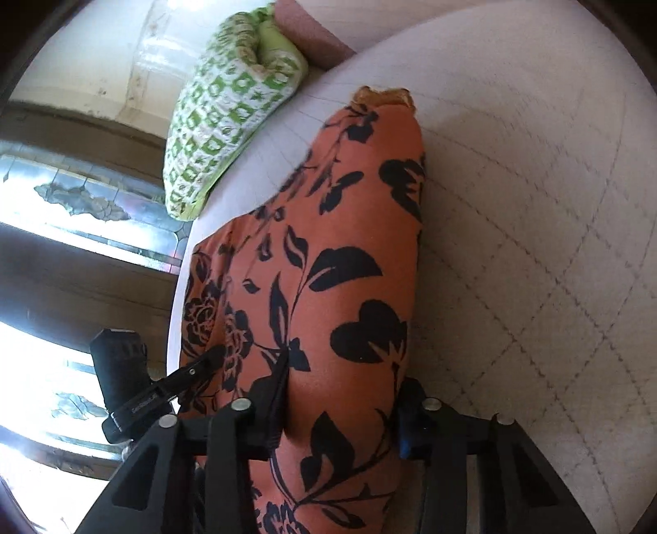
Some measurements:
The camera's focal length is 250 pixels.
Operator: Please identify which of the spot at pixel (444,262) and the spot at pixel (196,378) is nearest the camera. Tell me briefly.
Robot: The spot at pixel (444,262) is nearer the lens.
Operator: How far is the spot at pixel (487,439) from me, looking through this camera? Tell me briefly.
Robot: Looks like 2.3 inches.
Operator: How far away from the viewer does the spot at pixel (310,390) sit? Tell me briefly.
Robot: That's 3.2 inches.
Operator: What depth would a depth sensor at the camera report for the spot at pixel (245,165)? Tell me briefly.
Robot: Depth: 16.0 inches.
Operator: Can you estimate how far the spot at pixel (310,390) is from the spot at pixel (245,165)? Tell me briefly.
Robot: Roughly 17.4 inches.
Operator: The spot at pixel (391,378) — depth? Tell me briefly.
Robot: The camera is 3.1 inches from the spot at pixel (391,378).
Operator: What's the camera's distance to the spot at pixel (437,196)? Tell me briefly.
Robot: It's roughly 5.0 inches from the lens.
